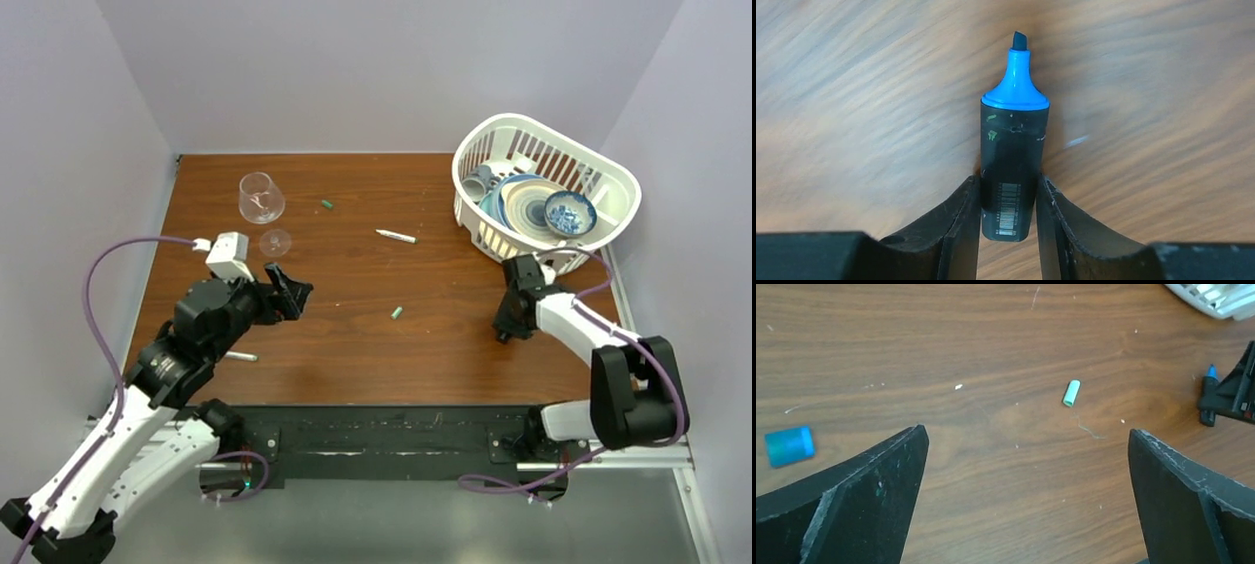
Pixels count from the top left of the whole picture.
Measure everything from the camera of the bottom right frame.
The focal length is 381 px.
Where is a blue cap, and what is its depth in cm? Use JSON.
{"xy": [789, 444], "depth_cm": 29.9}
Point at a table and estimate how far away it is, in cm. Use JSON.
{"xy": [1027, 436], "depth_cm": 41.6}
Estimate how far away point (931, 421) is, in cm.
37.1
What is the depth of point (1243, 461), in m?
0.570
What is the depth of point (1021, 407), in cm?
42.2
